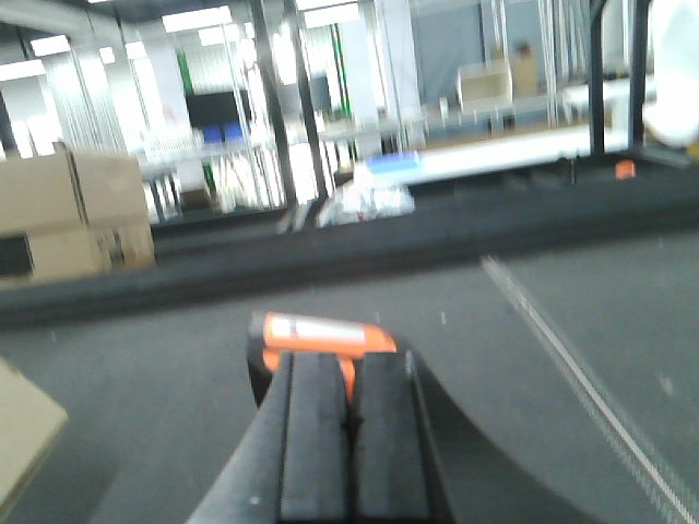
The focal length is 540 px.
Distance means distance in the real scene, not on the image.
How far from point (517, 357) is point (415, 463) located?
55.1 centimetres

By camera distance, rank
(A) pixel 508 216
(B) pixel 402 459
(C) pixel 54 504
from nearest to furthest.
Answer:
(B) pixel 402 459 < (C) pixel 54 504 < (A) pixel 508 216

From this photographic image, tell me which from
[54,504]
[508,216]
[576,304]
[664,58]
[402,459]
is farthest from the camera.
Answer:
[664,58]

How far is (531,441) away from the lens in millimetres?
465

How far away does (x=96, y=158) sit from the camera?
1.017 m

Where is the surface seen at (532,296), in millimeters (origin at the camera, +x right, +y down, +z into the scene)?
(246, 69, 740)

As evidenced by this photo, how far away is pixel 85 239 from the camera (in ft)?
3.144

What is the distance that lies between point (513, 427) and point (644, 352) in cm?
18.6

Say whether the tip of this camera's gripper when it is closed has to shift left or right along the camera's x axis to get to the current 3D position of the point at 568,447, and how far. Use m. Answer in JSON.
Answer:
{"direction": "right", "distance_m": 0.179}

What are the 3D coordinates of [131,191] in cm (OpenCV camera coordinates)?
(-46.0, -11.4, 113.5)

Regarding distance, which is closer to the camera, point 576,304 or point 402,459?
point 402,459

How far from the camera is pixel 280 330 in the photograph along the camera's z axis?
31.4cm

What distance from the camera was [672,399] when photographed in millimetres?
485

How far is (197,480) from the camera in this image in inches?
19.26

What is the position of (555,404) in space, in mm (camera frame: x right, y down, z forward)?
(189, 147, 506)

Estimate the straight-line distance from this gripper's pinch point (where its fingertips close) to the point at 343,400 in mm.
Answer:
23

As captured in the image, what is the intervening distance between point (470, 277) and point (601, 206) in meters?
0.249

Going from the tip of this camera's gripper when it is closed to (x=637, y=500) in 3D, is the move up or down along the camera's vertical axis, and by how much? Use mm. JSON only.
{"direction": "down", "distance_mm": 151}

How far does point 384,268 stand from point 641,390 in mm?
479

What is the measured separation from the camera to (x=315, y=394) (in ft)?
0.314

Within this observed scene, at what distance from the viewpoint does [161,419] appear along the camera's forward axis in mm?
600

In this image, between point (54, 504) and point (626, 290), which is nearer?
point (54, 504)

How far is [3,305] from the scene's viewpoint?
3.139 feet

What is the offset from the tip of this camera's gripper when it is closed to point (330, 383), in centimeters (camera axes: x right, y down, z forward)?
(-0.4, -0.5, -2.0)

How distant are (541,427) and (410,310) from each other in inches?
11.88

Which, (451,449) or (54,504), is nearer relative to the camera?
(451,449)

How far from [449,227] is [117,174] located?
0.666 m
